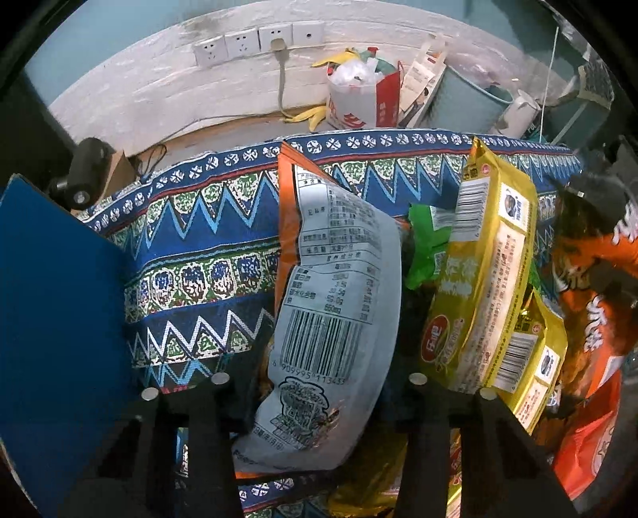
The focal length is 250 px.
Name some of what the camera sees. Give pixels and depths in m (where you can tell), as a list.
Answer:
- pale bucket [463, 99]: 0.471 m
- patterned cloth [199, 255]: 0.132 m
- blue cardboard box [52, 319]
- green pack [426, 242]: 0.128 m

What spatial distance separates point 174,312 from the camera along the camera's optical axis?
11.8 cm

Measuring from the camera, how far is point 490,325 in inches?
3.08

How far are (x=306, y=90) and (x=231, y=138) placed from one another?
272mm

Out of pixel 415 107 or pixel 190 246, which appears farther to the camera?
pixel 415 107

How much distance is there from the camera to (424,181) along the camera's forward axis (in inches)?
6.53

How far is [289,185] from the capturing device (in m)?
0.095

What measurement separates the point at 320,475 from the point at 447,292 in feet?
0.378

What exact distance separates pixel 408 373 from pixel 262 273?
0.094 meters

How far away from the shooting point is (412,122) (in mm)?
615

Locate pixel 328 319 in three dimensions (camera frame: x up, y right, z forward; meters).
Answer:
(-0.016, 0.004, 0.077)

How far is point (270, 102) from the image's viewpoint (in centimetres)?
61.0

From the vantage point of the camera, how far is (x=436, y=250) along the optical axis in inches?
4.87

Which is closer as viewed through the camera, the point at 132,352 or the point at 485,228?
the point at 485,228

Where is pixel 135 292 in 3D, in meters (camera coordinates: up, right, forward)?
(-0.015, -0.117, 0.125)

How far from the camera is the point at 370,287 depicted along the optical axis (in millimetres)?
81

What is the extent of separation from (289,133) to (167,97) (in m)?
0.398

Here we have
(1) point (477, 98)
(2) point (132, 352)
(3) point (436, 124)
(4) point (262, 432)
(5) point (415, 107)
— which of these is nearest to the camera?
(4) point (262, 432)
